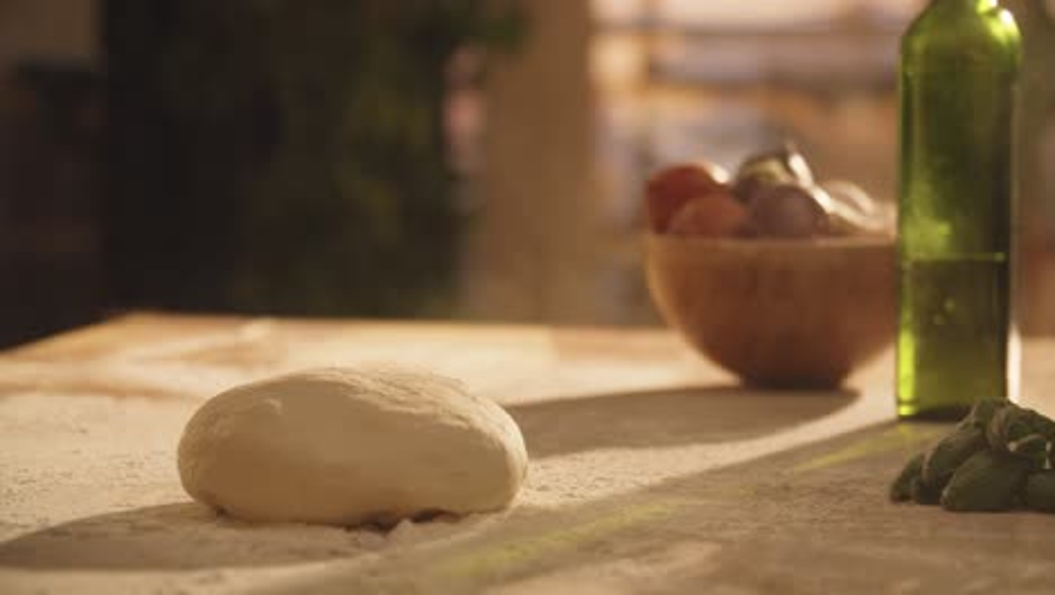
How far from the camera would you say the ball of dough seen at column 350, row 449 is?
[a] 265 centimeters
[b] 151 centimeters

b

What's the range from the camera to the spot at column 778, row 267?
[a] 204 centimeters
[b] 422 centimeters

a

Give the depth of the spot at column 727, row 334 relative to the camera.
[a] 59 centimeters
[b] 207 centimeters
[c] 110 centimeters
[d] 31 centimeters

b

